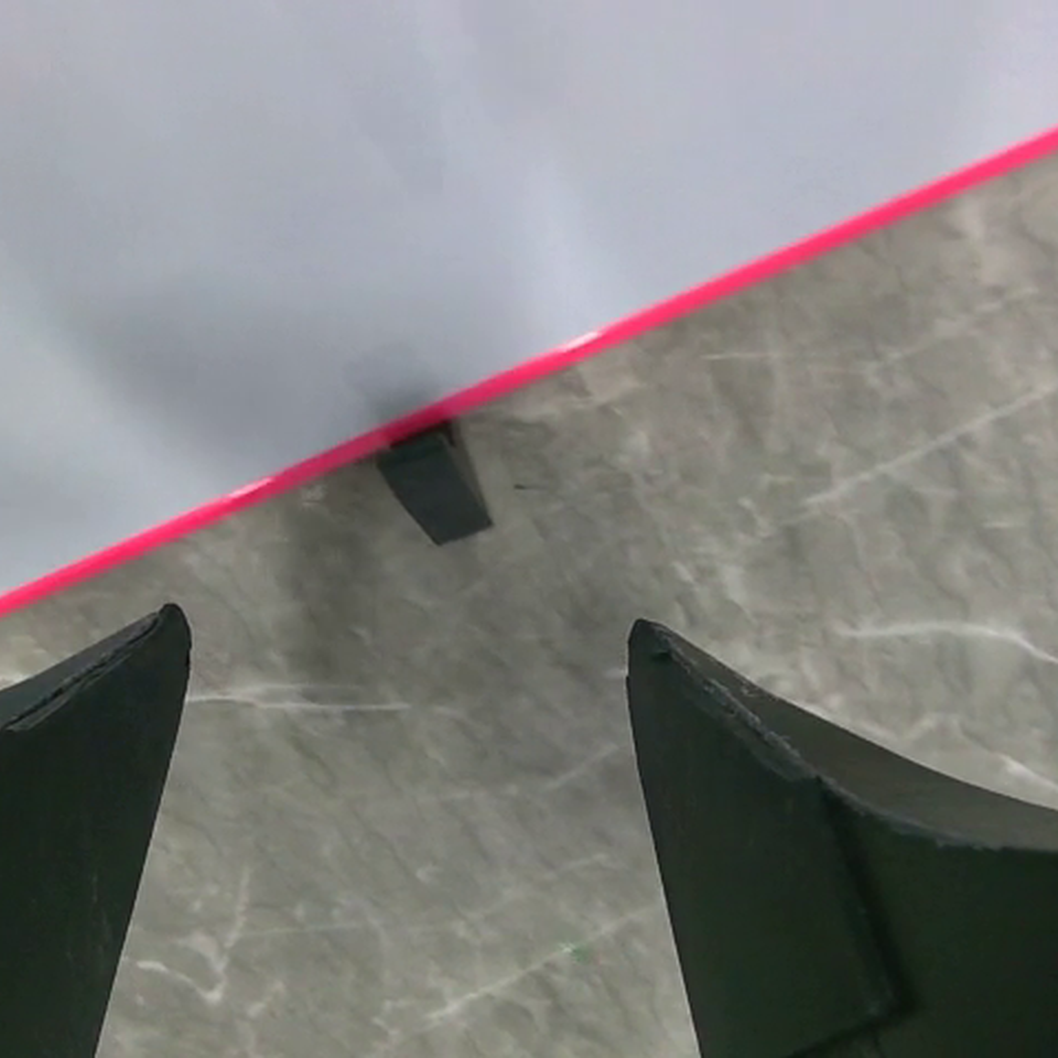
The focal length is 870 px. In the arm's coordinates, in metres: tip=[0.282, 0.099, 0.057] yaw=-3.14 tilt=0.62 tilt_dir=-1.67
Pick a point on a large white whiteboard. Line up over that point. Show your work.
Large white whiteboard: pixel (87, 263)
Spot straight below the gripper: (401, 553)
Gap right in the image ~ -0.065 m
Gap up in the image ~ 0.063 m
Image right, in the arm's axes = (cos(yaw), sin(yaw)) = (cos(-3.14), sin(-3.14)) = (-1.000, -0.002)
Image up, in the arm's axes = (-sin(yaw), cos(yaw)) = (0.002, -1.000)
Move = gap right * image right + gap up * image up = -0.065 * (-1.000, -0.002) + 0.063 * (0.002, -1.000) = (0.065, -0.063) m
Target = tip + move = (0.282, 0.099) + (0.065, -0.063) = (0.347, 0.036) m
Distance to move = sqrt(0.065**2 + (-0.063)**2) = 0.091 m
Lined up before moving (within 0.02 m)? 0.091 >= 0.02, so no
